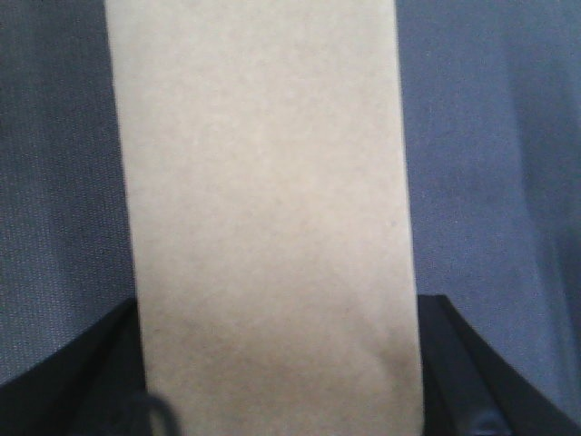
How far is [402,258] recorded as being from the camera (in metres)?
0.085

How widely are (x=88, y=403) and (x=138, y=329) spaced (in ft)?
0.060

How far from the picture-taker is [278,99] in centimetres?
8.3

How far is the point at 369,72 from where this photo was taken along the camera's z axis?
85 millimetres

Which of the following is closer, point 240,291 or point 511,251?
point 240,291

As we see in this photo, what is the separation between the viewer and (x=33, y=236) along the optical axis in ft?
0.654

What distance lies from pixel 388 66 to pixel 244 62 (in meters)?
0.028

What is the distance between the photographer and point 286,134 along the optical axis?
0.083 m

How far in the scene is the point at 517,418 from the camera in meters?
0.064

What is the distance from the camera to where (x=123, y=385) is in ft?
0.273

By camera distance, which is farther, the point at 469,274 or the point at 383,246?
the point at 469,274

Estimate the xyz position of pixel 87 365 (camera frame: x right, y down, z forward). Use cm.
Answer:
(-3.2, 2.8, 7.6)

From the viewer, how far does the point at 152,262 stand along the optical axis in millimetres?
83

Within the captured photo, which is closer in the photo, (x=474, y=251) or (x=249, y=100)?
(x=249, y=100)

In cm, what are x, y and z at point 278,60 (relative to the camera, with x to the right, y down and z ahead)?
(0.0, -2.6, 8.3)

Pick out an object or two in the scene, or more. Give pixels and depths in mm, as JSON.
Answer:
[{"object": "package", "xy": [267, 208], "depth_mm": 82}]

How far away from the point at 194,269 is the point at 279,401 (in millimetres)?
28
